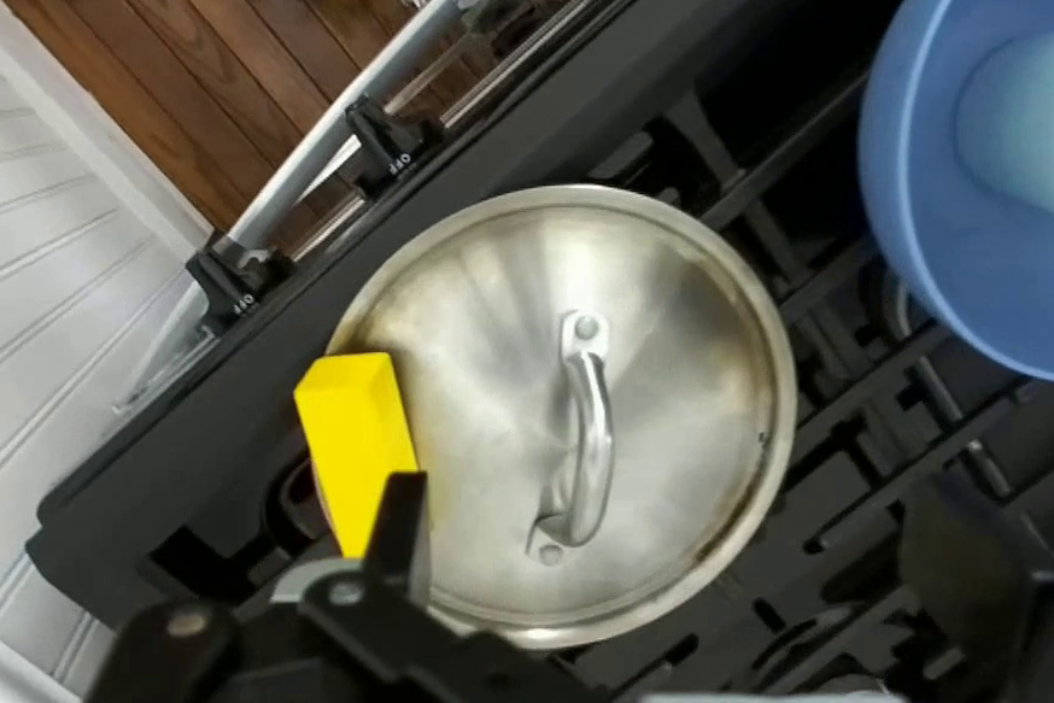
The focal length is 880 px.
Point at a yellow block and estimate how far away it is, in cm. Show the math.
Pixel: (345, 392)
Endpoints: (313, 464), (410, 438)
Span in pixels = √((410 − 313)² + (464 − 438)²) = 100 px
Real span ≈ 3.5 cm
Depth = focal length × real span ÷ span in pixels = 880 × 3.5 ÷ 100 = 30.8 cm
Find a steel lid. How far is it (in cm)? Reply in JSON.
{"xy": [560, 263], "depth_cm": 32.1}
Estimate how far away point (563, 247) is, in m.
0.320
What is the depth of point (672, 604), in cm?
38.0
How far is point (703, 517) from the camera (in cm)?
37.4
